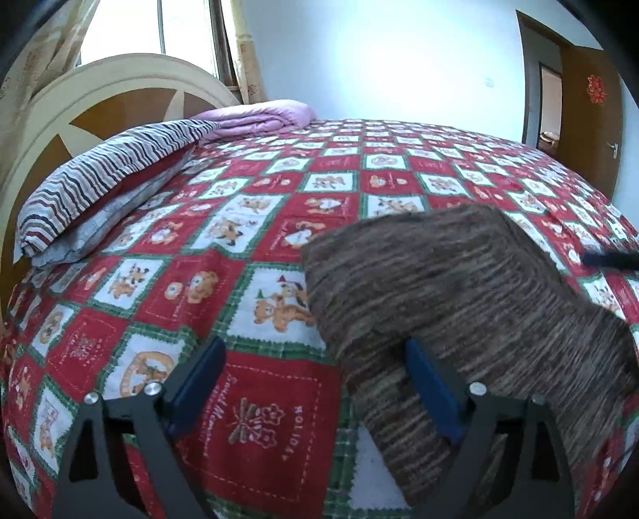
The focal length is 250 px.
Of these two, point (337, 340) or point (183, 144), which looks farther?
point (183, 144)

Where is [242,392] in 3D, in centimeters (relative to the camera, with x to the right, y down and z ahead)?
(-4.0, 7.0, 12.6)

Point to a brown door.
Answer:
(587, 111)

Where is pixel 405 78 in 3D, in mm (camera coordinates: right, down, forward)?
(722, -1507, 1349)

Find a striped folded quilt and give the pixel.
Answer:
(104, 175)

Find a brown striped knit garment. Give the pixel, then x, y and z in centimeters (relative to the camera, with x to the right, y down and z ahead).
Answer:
(451,288), at (8.2, 0.9, 12.7)

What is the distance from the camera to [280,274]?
8.01 inches

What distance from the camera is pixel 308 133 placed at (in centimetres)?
76.1

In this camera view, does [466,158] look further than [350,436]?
Yes

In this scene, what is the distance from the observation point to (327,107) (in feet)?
5.39

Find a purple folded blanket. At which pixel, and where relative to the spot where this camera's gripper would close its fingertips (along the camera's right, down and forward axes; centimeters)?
(260, 116), offset (-20.2, -64.1, 66.8)

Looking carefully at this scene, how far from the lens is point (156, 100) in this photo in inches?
26.26

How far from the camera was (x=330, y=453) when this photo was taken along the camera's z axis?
97mm

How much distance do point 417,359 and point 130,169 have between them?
521 millimetres

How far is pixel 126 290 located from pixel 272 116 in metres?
0.86

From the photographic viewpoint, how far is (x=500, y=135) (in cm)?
142.8

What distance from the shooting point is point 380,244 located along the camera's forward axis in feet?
0.50

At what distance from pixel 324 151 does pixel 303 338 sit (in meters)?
0.49

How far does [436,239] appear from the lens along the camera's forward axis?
0.15 metres

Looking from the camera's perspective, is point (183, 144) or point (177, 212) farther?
point (183, 144)

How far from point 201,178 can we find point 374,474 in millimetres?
559
